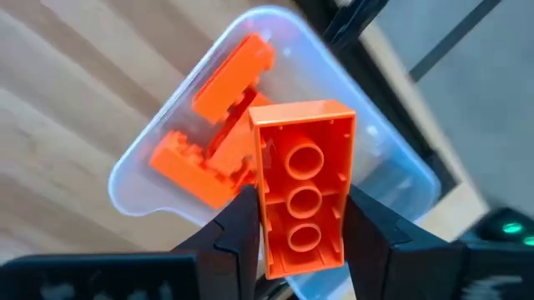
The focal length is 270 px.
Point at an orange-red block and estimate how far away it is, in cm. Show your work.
Location: (303, 130)
Edges: (259, 192), (349, 183)
Size in the image = sqrt((349 - 259)^2 + (192 - 183)^2) = 90 px
Physical size: about 3.0 cm
Depth = focal length * physical size / size in the image = 270 * 3.0 / 90 = 9.0 cm
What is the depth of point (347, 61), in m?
0.223
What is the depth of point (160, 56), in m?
0.195
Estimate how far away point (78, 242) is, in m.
0.231
